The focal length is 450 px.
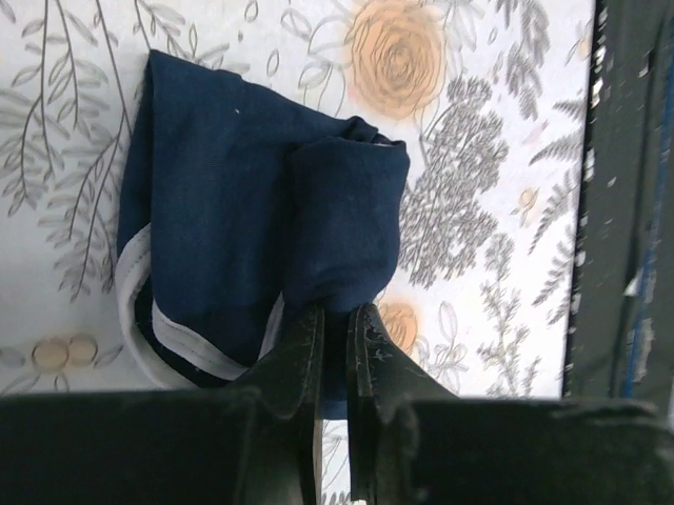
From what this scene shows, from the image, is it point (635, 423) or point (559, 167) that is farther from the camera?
point (559, 167)

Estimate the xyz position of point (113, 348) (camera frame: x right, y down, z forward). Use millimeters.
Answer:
(-68, 29, 138)

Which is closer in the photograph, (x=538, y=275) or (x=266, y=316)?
(x=266, y=316)

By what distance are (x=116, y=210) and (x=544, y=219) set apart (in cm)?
18.5

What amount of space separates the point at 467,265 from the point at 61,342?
15.4cm

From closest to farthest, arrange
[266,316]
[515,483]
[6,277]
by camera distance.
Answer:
1. [515,483]
2. [6,277]
3. [266,316]

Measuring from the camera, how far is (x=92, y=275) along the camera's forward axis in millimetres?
131

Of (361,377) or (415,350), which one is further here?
(415,350)

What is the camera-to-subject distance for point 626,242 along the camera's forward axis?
9.85 inches

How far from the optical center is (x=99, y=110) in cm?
12.3

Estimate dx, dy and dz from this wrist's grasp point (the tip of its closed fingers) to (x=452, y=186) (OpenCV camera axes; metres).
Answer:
(0.045, -0.047, 0.036)

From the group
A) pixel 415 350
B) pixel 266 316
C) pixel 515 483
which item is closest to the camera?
pixel 515 483

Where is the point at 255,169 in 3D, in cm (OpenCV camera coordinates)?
(-2.5, -2.5, 14.0)

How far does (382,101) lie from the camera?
0.162 meters

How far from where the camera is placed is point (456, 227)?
0.191 meters

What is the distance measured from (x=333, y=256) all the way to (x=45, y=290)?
0.080 metres

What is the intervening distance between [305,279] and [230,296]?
28 mm

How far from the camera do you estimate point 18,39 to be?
113 mm

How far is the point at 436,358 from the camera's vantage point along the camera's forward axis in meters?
0.202

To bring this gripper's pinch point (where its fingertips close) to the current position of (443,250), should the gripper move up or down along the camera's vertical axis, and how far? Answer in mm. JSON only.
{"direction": "up", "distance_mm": 21}

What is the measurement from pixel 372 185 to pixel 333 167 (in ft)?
0.041

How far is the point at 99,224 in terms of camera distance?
0.425ft

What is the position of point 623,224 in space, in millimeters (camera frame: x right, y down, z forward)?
(160, -15, 245)

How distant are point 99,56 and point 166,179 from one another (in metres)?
0.036

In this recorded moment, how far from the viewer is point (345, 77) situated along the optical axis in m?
0.154

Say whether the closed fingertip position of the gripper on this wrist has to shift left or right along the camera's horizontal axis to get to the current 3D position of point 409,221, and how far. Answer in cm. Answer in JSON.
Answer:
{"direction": "right", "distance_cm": 2.7}

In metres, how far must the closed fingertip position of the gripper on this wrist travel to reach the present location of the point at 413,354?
0.061
